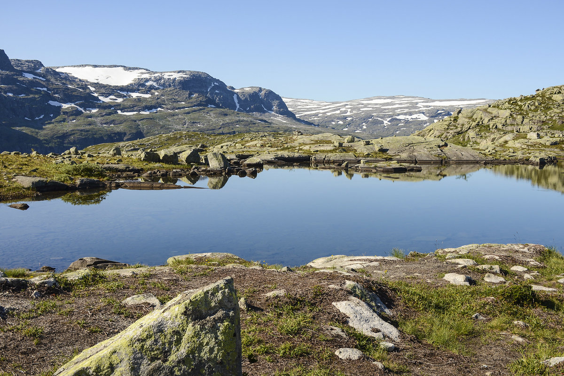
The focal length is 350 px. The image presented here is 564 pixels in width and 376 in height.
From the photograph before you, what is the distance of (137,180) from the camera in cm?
7150

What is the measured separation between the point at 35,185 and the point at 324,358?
5823cm

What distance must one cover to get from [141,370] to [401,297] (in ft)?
39.3

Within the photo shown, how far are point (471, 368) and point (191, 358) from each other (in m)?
8.76

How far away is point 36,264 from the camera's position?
25.2 metres

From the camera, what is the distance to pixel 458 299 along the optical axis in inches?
601

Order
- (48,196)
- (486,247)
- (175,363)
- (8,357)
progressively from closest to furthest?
(175,363)
(8,357)
(486,247)
(48,196)

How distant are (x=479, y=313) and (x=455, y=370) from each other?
478 centimetres

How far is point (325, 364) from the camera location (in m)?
10.0

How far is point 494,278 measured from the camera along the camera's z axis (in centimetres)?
1762

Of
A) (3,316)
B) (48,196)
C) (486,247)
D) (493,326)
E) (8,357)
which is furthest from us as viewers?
(48,196)

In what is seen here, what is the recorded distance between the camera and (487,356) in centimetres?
1134

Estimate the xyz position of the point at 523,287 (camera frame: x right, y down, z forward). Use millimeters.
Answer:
(10242, 4238, 14922)

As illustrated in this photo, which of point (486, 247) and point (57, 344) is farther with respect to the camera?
point (486, 247)

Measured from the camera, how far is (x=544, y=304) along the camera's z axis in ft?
48.6

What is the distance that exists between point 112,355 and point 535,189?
269 ft

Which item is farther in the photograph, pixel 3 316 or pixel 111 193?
pixel 111 193

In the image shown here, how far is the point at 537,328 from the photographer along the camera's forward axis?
1308 cm

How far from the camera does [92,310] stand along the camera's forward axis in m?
11.9

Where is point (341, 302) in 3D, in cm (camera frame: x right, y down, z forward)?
(228, 438, 1346)

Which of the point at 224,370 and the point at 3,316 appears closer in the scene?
the point at 224,370

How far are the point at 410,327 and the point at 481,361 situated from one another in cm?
244

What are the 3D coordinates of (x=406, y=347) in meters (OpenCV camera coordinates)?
(4.14, 5.30, 11.68)
